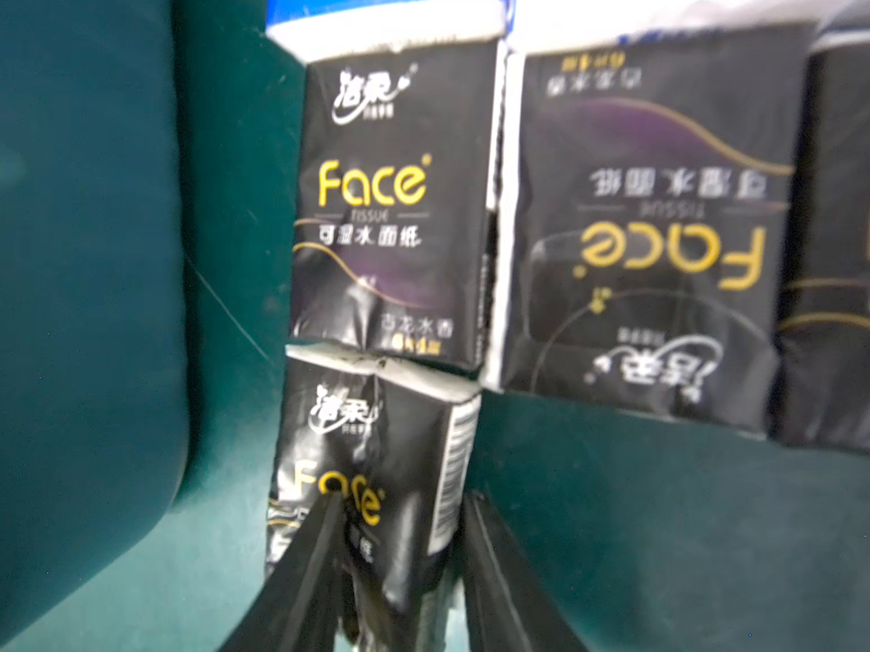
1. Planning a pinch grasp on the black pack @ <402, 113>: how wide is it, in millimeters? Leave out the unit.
44
